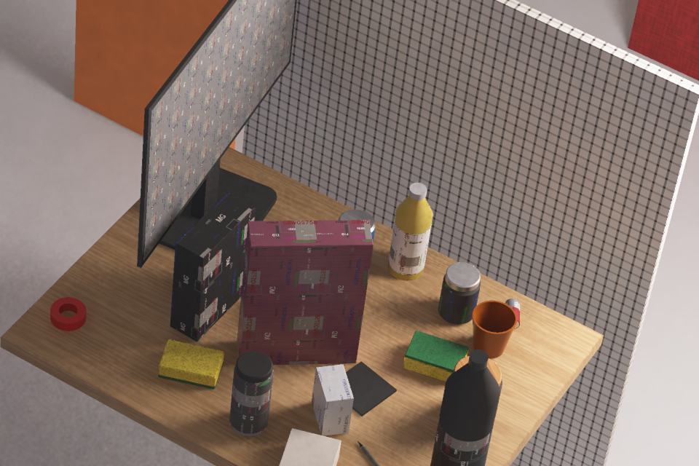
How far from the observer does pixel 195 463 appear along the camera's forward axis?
5.100 m

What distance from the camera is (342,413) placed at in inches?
165.55

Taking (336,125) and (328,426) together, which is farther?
(336,125)

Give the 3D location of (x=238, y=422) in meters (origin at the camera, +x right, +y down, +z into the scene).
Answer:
(-0.183, 0.313, 4.199)

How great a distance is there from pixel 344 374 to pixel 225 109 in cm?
52.2

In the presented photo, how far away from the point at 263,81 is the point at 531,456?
3.301 ft

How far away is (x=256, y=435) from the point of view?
4218 mm

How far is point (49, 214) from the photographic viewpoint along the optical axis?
554.1cm

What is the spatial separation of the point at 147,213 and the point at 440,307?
0.571 meters

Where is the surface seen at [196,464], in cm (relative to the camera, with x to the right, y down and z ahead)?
(-30.6, 46.4, 509.9)

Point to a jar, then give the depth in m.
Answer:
(251, 393), 4.137 m

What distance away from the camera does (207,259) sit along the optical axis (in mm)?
4226

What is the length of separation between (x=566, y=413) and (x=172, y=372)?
3.135 ft

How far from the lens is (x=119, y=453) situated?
200.76 inches

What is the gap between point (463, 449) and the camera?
4072 millimetres

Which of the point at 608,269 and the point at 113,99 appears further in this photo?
the point at 113,99

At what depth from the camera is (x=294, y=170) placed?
4902 mm

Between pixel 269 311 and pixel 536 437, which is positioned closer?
pixel 269 311
